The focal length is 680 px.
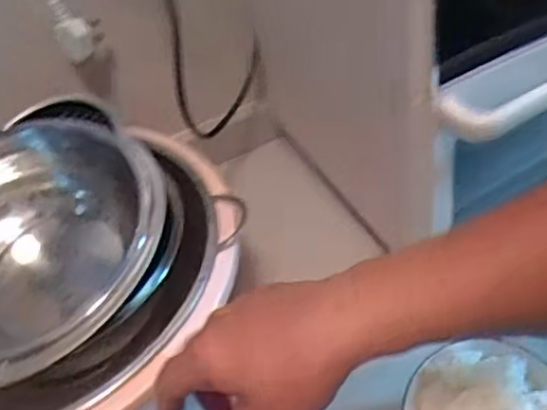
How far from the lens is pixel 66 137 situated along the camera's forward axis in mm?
603

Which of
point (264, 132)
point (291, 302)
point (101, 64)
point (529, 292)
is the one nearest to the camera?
point (529, 292)

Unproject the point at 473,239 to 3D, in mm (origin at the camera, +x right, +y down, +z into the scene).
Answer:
(116, 20, 384)

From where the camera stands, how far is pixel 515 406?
0.484 m

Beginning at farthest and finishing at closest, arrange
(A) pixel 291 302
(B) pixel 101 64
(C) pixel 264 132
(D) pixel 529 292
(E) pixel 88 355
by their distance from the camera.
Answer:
(C) pixel 264 132 > (B) pixel 101 64 > (E) pixel 88 355 > (A) pixel 291 302 > (D) pixel 529 292

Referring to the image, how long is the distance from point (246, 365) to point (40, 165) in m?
0.317

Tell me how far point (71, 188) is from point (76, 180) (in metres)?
0.016

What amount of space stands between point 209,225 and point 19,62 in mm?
245

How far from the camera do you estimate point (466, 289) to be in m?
0.370

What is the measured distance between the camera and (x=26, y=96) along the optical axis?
0.690 metres

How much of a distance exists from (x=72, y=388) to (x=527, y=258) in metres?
0.401

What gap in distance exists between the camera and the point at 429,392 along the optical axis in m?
0.515

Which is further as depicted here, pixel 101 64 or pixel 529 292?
pixel 101 64

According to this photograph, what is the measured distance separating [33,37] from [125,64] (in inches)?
3.24

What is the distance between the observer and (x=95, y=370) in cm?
59.5

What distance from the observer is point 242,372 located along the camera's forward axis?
1.255 ft

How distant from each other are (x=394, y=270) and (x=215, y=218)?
9.37 inches

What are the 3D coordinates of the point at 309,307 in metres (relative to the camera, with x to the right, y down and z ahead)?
(0.022, 0.059, 0.395)

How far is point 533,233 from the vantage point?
36.6 centimetres

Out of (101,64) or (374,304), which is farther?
(101,64)

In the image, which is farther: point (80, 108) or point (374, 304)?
point (80, 108)

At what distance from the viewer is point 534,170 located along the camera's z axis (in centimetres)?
67.9

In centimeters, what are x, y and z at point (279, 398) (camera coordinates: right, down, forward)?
(0.4, 10.5, 37.8)
